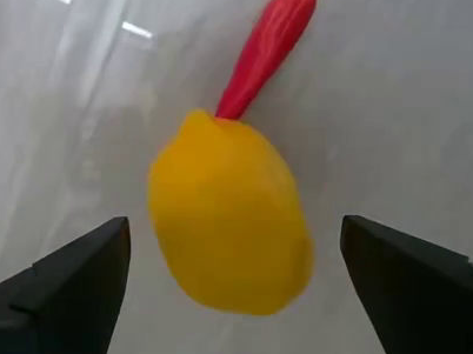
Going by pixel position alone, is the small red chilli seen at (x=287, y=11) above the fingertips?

Yes.

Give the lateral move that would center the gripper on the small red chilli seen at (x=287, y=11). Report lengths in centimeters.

1.8 centimeters to the right.

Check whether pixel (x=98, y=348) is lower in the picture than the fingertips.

Yes.

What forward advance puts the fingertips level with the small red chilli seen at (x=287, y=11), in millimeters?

Roughly 35 millimeters.

